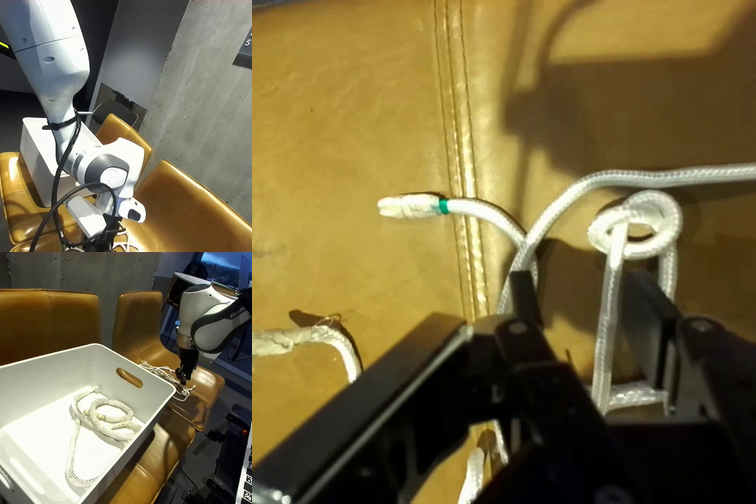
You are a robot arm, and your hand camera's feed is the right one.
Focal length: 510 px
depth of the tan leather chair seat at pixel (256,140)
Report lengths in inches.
9.8in.

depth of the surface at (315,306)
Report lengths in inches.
9.9in.

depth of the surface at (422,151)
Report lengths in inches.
9.0in.

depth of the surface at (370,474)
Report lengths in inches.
3.6in.

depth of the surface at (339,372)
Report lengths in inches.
9.9in.

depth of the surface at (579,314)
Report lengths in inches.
8.6in.

